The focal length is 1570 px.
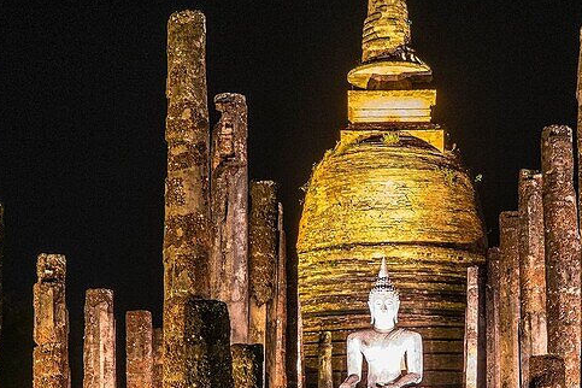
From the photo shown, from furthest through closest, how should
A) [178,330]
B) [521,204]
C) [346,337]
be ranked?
[346,337] > [521,204] > [178,330]

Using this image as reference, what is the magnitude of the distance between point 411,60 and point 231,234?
11.6 metres

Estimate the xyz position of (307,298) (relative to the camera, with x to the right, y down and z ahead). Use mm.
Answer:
(307, 1890, 28485)

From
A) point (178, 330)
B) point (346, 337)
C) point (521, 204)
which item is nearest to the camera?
point (178, 330)

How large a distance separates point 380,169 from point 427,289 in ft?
8.24

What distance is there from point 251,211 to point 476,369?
437 centimetres

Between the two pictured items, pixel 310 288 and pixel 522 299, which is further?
pixel 310 288

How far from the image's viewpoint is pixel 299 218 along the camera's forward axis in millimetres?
31432

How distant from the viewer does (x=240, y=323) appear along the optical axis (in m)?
19.3

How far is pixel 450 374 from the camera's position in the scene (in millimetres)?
27402

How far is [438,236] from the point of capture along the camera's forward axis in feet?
93.1

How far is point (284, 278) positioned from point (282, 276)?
1.60ft

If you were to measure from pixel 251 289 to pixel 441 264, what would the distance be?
8.60m

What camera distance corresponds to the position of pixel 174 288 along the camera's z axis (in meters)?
17.4

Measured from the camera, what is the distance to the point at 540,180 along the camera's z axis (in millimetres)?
20314

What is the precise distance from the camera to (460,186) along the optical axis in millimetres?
29307

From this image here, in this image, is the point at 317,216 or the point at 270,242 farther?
the point at 317,216

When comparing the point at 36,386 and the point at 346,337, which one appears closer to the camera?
the point at 36,386

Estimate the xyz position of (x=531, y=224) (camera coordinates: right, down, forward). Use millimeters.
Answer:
(3114, 397, 20147)

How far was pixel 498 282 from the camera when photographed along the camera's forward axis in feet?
77.6

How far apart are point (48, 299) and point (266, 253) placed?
10.7 feet

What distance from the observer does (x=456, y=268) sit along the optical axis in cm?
2829

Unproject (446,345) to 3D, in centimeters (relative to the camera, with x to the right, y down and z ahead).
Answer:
(274, 267, 2755)
